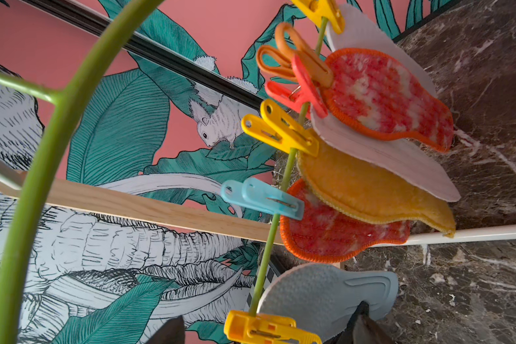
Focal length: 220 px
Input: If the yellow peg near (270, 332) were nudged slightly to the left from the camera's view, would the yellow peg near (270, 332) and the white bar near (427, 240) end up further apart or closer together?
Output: Further apart.
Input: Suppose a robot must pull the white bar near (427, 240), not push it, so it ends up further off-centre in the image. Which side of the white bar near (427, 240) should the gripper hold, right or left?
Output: Right.
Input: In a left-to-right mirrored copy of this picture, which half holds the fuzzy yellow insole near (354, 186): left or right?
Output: Left.
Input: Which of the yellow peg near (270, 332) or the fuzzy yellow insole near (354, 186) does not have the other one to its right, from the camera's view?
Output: The fuzzy yellow insole.
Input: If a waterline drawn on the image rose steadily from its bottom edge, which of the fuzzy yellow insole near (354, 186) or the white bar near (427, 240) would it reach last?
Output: The fuzzy yellow insole.
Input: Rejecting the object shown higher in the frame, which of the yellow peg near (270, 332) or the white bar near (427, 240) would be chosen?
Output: The yellow peg.
